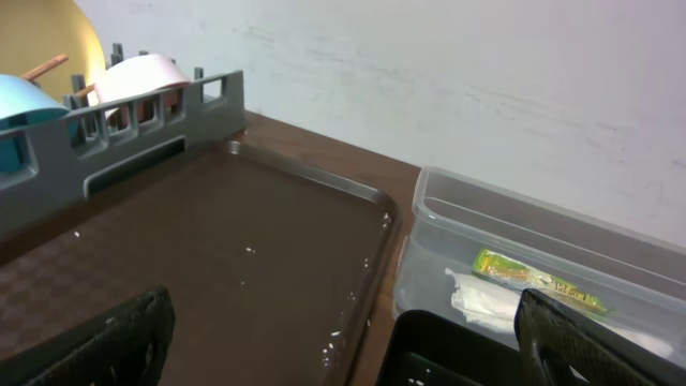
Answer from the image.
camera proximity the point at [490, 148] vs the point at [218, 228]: point at [218, 228]
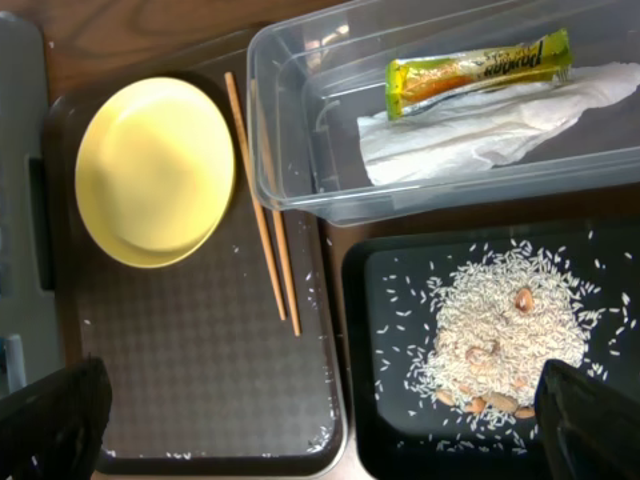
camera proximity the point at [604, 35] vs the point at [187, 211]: point at [604, 35]
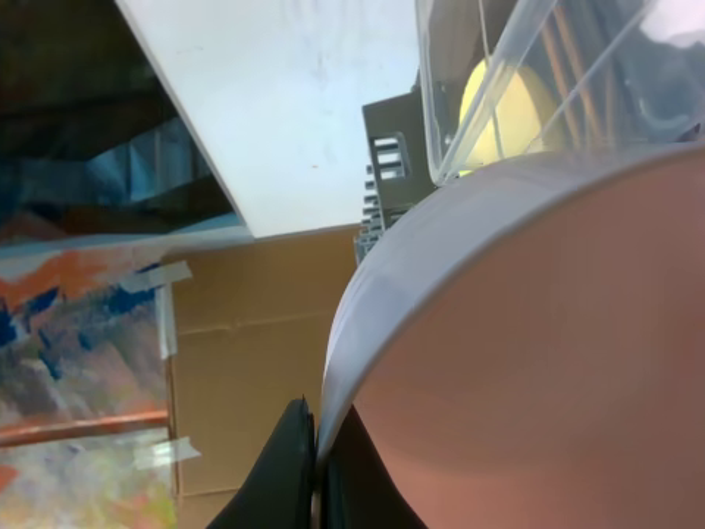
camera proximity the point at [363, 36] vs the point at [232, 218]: point at [363, 36]
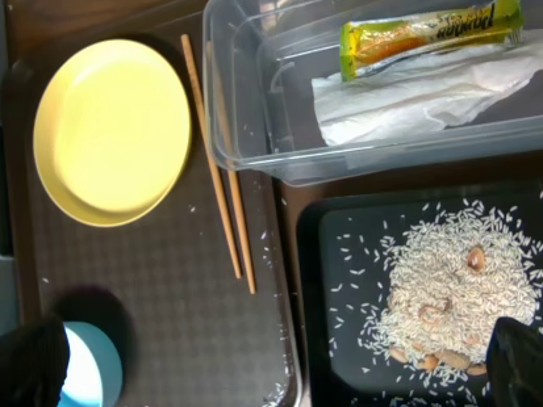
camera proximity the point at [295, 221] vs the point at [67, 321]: point at [295, 221]
